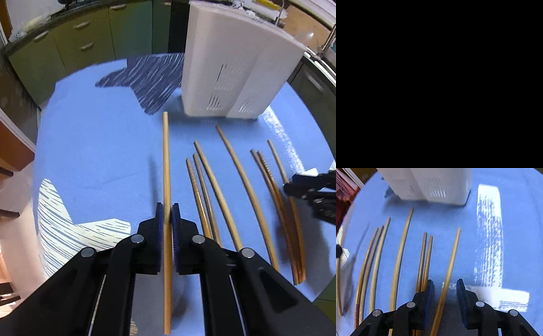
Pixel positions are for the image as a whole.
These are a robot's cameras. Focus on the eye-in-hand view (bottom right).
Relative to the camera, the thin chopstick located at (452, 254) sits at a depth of 14.6 centimetres.
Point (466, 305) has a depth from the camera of 7.9 centimetres.
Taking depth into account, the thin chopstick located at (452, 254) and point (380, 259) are 11.8 centimetres apart.
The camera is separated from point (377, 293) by 15.2 centimetres.
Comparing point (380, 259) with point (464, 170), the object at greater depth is point (380, 259).
